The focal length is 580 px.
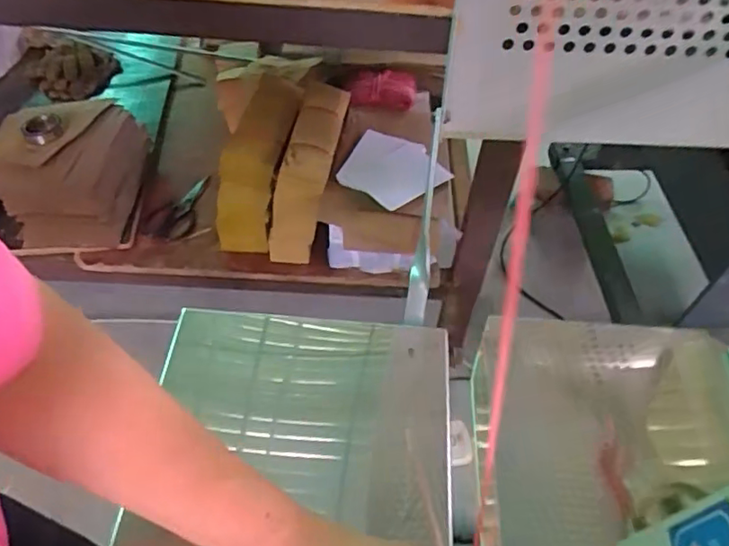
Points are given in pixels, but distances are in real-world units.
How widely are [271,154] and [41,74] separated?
719 millimetres

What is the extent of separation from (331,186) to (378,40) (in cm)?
28.7

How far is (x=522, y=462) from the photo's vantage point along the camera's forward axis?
1022mm

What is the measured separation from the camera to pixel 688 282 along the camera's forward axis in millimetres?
1616

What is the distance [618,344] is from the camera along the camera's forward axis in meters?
0.913

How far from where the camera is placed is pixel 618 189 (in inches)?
68.71

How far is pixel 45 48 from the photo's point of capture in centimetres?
139.7

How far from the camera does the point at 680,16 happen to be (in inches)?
21.31

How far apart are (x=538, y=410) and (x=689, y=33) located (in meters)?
0.645

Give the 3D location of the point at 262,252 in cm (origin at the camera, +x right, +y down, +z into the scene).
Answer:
(-18.9, -3.8, 108.1)

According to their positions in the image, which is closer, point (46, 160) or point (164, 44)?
point (46, 160)

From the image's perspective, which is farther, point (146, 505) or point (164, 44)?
point (164, 44)

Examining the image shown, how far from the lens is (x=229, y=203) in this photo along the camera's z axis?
1049mm

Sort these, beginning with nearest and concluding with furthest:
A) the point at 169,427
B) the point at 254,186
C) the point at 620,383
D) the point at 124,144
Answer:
the point at 169,427 < the point at 620,383 < the point at 254,186 < the point at 124,144

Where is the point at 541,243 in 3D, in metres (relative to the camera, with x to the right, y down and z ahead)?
(0.488, -0.081, 1.602)

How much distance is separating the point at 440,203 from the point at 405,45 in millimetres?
299

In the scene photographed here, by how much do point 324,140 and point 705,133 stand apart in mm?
571

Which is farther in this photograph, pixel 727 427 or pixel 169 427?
pixel 727 427

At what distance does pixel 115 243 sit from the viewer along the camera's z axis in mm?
1079

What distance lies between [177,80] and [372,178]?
70.5 cm

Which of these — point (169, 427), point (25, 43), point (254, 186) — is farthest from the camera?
point (25, 43)

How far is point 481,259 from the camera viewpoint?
1065 millimetres

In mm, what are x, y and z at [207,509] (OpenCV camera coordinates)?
(-86, 130, 321)
